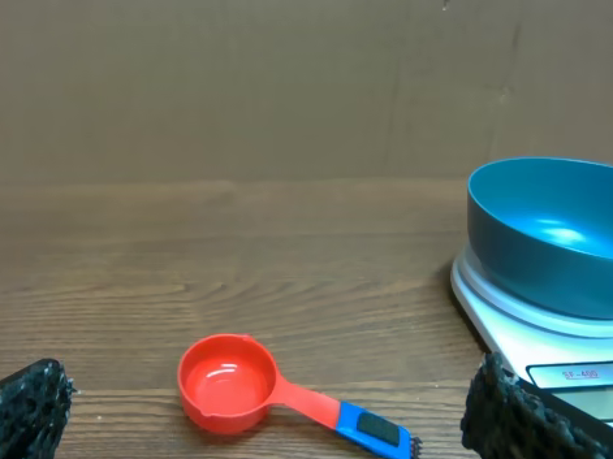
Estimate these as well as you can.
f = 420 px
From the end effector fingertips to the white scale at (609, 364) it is 296 millimetres.
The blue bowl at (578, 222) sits 396 millimetres from the gripper's fingertips.
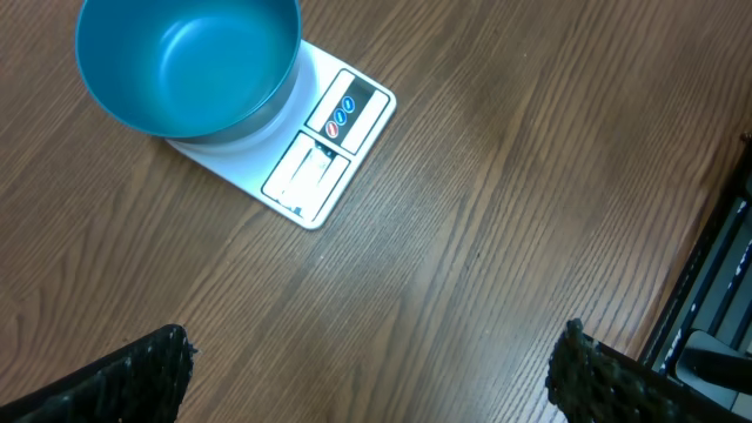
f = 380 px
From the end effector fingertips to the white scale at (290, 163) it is 272 millimetres.
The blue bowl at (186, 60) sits 344 millimetres from the gripper's fingertips.
